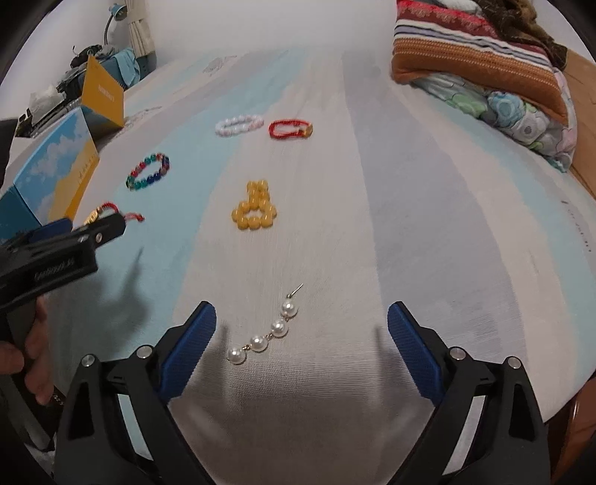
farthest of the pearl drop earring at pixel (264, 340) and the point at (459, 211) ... The point at (459, 211)
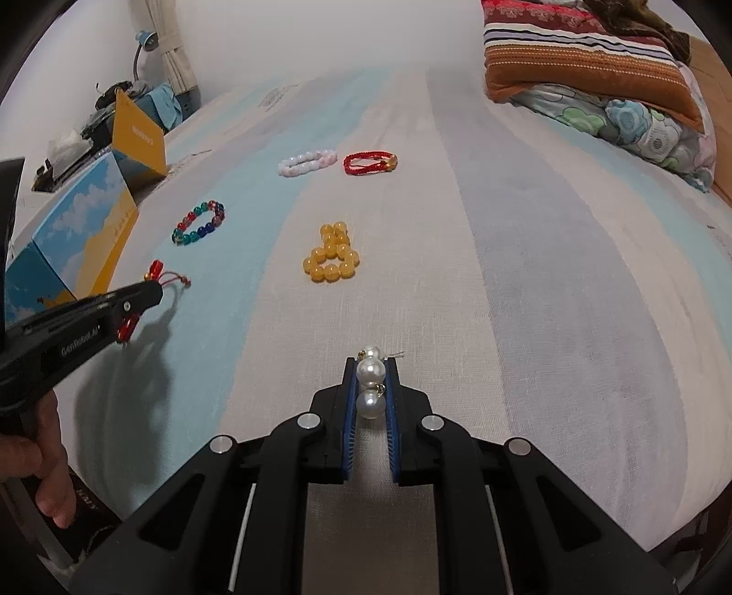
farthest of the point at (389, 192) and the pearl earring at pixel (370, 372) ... The point at (389, 192)
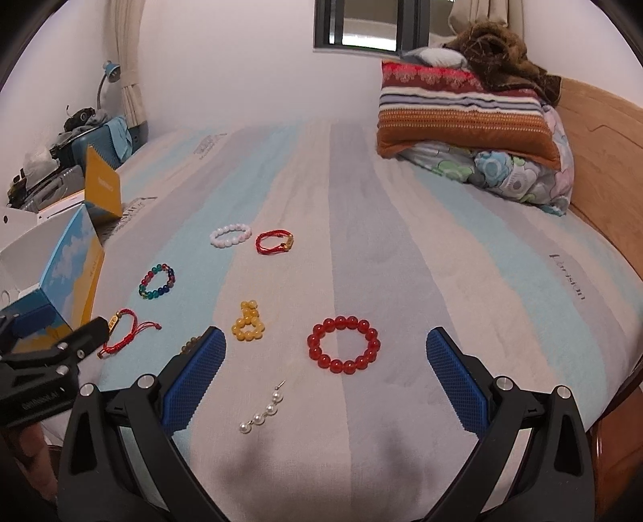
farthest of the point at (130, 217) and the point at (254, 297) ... The point at (130, 217)
